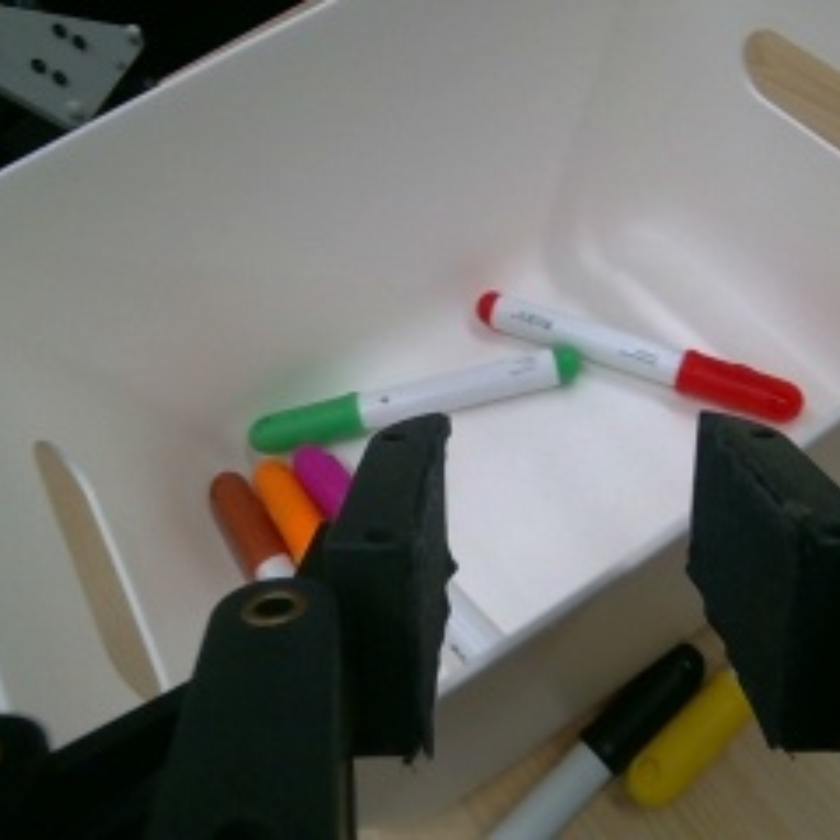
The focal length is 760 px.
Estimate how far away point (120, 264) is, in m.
0.228
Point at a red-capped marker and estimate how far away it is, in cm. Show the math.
Pixel: (705, 376)
Opposite edges: (481, 301), (800, 408)
Apparent size = sqrt((800 - 481)^2 + (408 - 301)^2) = 336 px
Actual size ≈ 12.9 cm
Distance from the camera = focal length * actual size / apparent size = 760 * 12.9 / 336 = 29.2 cm
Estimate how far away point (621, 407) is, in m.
0.297
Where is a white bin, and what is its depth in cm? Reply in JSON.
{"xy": [225, 264], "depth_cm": 24.9}
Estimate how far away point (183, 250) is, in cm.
23.8
